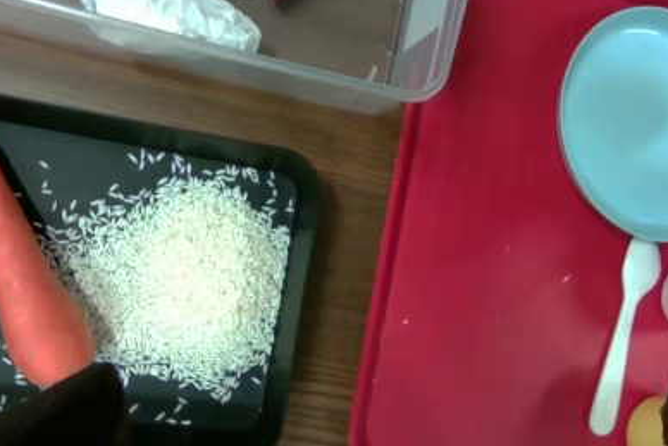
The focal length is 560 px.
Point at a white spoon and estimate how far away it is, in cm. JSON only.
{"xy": [643, 255], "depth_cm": 43.5}
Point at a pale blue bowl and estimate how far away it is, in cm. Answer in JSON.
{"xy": [658, 117], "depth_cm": 45.2}
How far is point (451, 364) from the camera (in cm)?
39.2
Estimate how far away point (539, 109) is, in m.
0.426
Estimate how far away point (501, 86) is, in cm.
41.8
